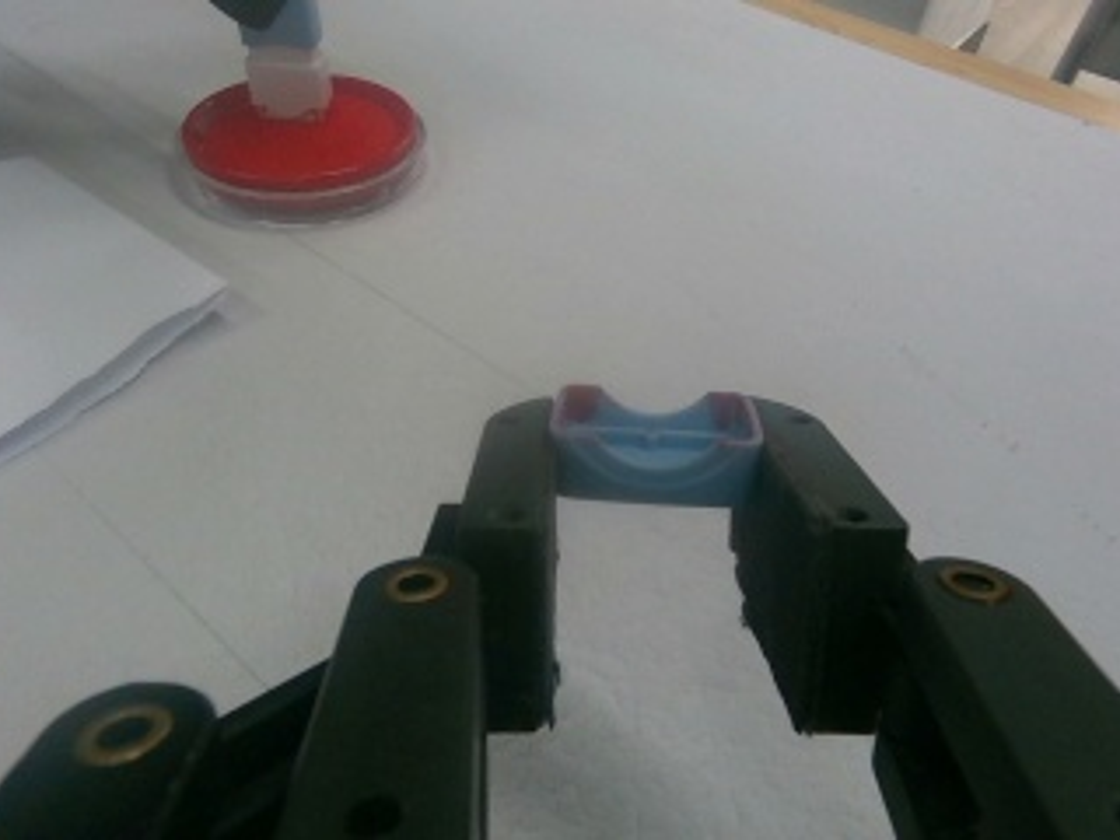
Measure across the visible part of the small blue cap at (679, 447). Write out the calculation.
Real span ≈ 2.3 cm
Edges: (553, 441), (756, 452)
Apparent span = √((756 − 553)² + (452 − 441)²) = 203 px
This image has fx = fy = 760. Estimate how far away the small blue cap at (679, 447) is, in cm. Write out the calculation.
Depth = focal length × real span / apparent span = 760 × 2.3 / 203 = 8.6 cm
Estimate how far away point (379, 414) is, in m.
0.189
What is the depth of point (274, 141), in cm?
24.6
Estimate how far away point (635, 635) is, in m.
0.154
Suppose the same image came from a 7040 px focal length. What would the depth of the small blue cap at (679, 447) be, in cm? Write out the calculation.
Depth = focal length × real span / apparent span = 7040 × 2.3 / 203 = 79.8 cm
